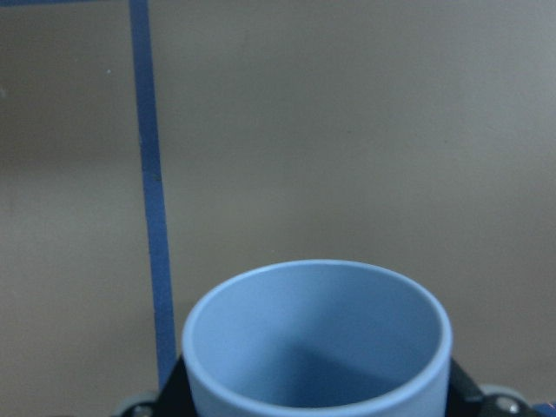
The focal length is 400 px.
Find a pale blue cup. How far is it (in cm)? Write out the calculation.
Position in the image: (317, 338)
Opposite edges: (182, 338), (451, 338)
Size in the image = 451 - 182 = 269 px
Actual size ≈ 9.6 cm
Depth = focal length · actual size / size in the image = 400 · 9.6 / 269 = 14.3 cm
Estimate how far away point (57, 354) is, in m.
0.212
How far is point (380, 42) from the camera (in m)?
0.225
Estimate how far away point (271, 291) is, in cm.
15.5
